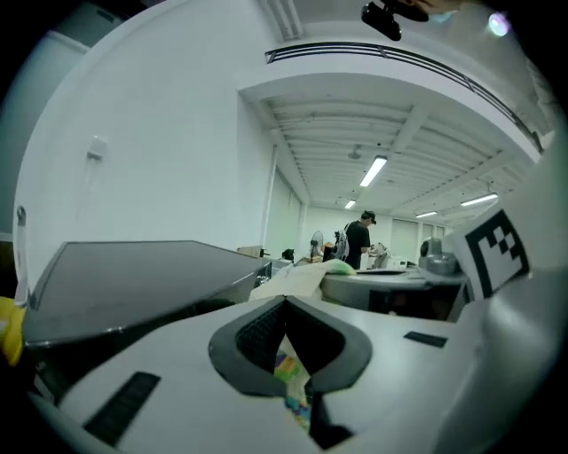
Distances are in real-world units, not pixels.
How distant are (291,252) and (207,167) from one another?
4.050 m

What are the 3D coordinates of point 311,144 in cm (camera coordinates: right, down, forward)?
(55.1, -166.6, 233.5)

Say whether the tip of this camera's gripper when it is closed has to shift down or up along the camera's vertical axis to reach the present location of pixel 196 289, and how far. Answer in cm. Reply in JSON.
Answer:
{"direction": "down", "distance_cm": 5.6}

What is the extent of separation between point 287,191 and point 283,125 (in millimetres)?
2105

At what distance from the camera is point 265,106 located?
1433 millimetres

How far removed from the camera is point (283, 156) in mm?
2517

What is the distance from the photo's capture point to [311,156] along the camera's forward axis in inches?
109.09

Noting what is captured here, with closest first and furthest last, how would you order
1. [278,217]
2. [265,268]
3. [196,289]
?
[196,289] < [265,268] < [278,217]

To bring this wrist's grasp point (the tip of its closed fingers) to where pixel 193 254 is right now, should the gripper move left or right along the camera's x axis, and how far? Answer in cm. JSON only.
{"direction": "left", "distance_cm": 32.4}

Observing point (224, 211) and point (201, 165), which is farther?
point (224, 211)

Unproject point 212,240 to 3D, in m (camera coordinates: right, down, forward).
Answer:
(-0.660, 0.099, 1.161)

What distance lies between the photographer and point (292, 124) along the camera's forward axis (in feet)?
6.055

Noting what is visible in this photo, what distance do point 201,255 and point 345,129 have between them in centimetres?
248.0

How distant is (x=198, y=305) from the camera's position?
0.176 meters

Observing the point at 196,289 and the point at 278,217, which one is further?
the point at 278,217

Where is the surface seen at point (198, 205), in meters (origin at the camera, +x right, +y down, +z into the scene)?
(-0.684, -0.200, 0.964)

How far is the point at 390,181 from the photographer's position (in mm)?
2981

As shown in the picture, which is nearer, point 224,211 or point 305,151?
point 224,211

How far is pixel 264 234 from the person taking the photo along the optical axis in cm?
217.9

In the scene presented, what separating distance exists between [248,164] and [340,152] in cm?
193.2

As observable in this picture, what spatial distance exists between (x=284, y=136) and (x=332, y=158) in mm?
1164

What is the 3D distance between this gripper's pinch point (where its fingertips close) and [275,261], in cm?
207.5

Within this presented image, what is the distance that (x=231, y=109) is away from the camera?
41.01 inches

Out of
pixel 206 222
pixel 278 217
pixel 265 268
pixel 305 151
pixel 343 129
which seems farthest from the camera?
pixel 278 217

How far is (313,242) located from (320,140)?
300.3cm

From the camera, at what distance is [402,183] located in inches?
113.83

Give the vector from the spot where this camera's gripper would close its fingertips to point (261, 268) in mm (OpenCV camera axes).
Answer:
(-79, 69, 308)
